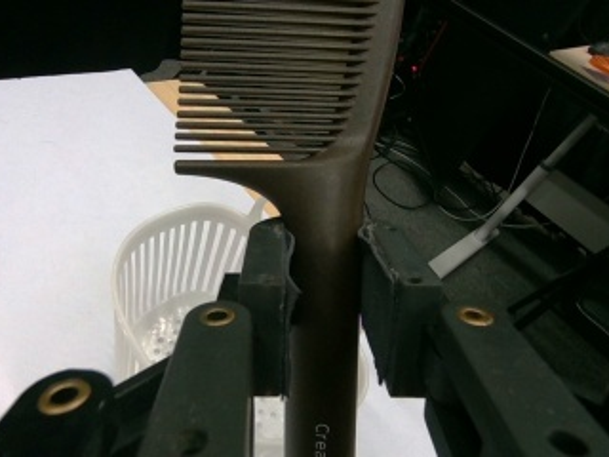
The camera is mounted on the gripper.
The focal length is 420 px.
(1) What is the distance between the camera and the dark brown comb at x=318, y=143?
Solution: 9.3 cm
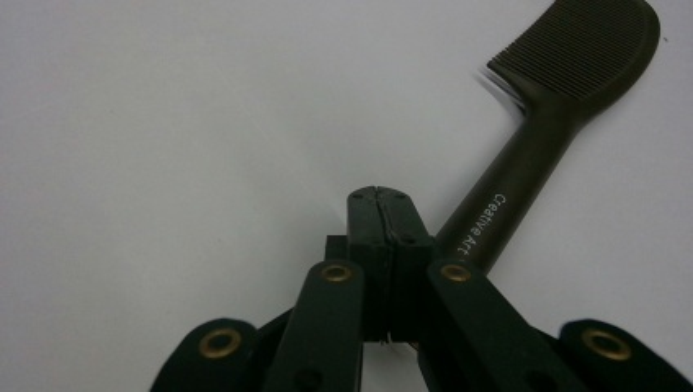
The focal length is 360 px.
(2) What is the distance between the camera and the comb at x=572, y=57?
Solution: 15.8 cm
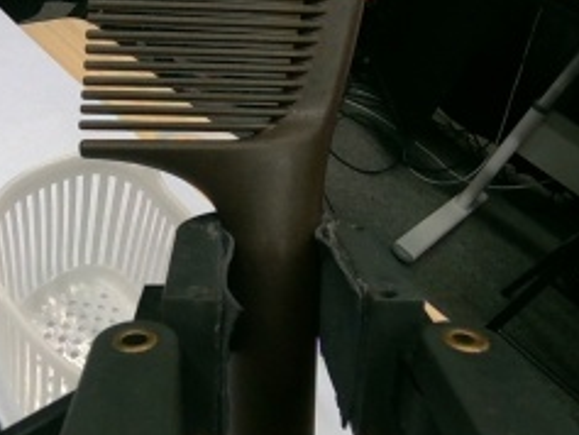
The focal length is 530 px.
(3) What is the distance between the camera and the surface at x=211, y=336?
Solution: 7.3 cm
